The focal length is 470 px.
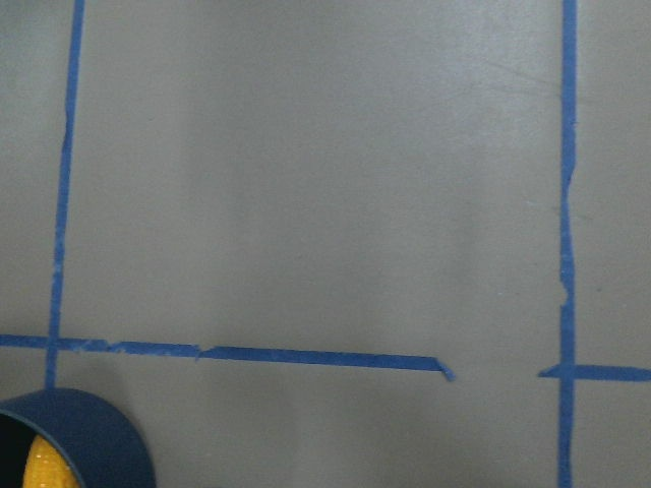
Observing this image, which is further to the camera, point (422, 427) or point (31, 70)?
point (31, 70)

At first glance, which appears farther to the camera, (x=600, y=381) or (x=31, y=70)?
(x=31, y=70)

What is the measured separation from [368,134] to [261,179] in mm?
91

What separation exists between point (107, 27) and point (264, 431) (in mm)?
363

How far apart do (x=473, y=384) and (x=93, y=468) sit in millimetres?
265

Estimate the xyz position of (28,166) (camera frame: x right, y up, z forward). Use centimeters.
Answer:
(-25.8, 6.6, 40.7)

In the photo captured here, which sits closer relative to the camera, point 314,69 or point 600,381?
point 600,381

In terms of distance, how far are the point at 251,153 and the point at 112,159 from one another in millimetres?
121

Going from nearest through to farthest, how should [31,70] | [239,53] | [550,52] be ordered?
[550,52]
[239,53]
[31,70]

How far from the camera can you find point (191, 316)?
1.231 feet

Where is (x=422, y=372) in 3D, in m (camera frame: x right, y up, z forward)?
(0.070, -0.096, 0.346)

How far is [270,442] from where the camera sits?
0.36m

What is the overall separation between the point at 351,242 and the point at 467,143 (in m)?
0.11

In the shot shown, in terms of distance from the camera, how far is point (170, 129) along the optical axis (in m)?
0.39

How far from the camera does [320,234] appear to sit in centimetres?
36.5

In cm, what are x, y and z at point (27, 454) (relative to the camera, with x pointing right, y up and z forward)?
(-24.6, -17.5, 38.5)

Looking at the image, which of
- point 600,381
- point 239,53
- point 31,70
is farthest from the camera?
point 31,70

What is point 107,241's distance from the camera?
1.282 ft

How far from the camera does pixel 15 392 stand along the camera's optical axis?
0.39 meters

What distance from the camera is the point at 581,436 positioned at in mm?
326

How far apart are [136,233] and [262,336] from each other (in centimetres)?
13.5

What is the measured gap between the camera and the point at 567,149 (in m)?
0.34

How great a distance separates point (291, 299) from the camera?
364mm
